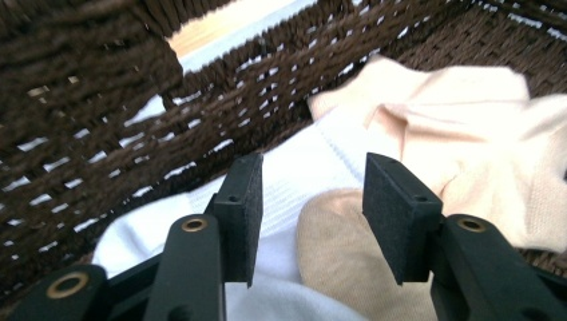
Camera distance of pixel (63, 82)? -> 98 mm
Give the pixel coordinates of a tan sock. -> (340, 261)
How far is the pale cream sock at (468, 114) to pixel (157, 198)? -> 170 mm
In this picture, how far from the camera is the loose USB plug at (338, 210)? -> no loose USB plug visible
